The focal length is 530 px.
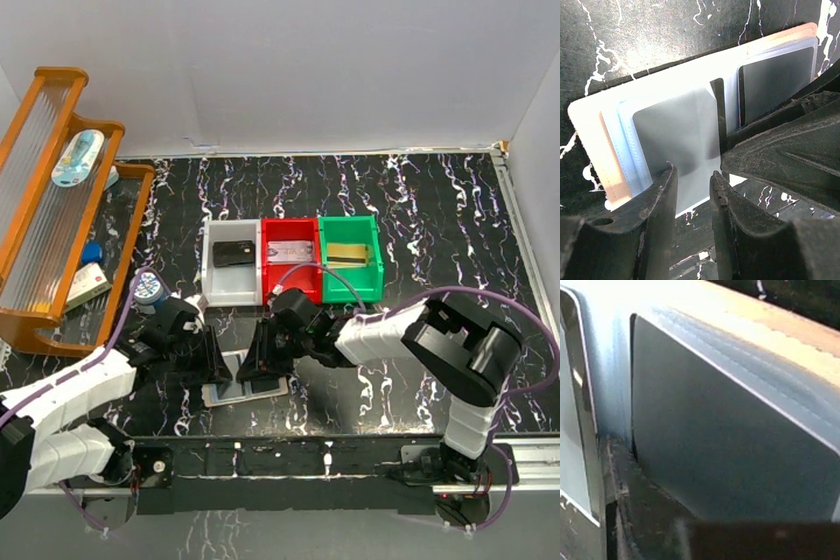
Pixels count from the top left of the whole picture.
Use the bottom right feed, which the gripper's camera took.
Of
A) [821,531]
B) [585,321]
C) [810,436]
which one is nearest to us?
[821,531]

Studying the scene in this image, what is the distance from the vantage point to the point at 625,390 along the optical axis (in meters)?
0.122

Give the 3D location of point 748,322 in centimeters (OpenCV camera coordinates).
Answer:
(0.8, -1.6, 9.2)

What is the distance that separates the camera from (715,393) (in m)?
0.102

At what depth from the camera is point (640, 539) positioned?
0.077 m

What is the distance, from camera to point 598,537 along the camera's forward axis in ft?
0.653

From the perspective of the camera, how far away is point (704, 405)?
0.347 ft

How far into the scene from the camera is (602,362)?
0.122 meters

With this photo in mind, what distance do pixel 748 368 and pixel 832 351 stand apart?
0.048 ft

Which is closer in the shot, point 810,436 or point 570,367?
point 810,436

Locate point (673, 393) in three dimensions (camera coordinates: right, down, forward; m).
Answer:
(-0.006, -0.005, 0.110)

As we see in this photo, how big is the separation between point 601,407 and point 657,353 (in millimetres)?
33

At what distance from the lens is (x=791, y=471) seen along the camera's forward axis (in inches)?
3.86

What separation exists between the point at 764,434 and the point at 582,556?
15.0cm

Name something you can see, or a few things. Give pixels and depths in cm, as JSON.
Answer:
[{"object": "thin dark strip", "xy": [571, 378], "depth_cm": 13.5}]

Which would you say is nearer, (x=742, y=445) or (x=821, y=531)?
(x=821, y=531)

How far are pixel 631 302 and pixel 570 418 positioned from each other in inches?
2.16

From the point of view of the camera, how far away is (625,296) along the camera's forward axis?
0.105 m
